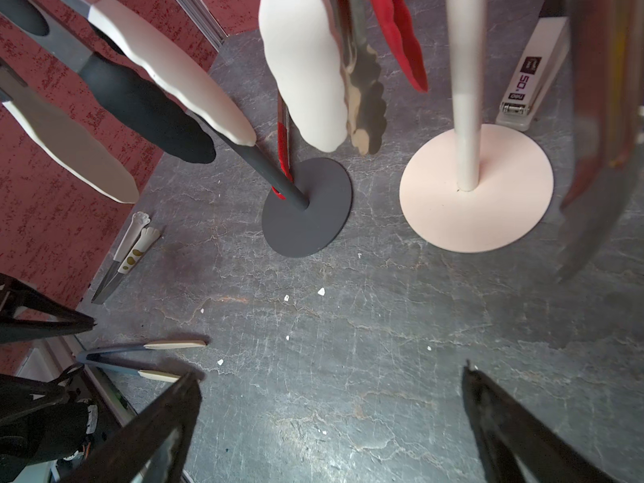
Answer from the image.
Need depth of the point at x=141, y=442 from the camera. Give it in metres. Reply in plain English. The point at x=141, y=442 sits 0.071 m from the camera.
Need depth of the point at x=547, y=463 from the camera. Give it in metres. Reply in plain English. The point at x=547, y=463 sits 0.063 m from the camera.
Need depth of the point at x=168, y=360 from the camera. Give it in metres. Reply in plain English. The point at x=168, y=360 sits 0.393 m from the camera.
Need depth of the point at x=543, y=345 from the camera. Give it in metres. Reply in plain English. The point at x=543, y=345 sits 0.213 m from the camera.
Need depth of the point at x=157, y=298 from the camera. Give it in metres. Reply in plain English. The point at x=157, y=298 sits 0.452 m from the camera.
Need depth of the point at x=230, y=370 from the camera. Give it in metres. Reply in plain English. The point at x=230, y=370 sits 0.341 m from the camera.
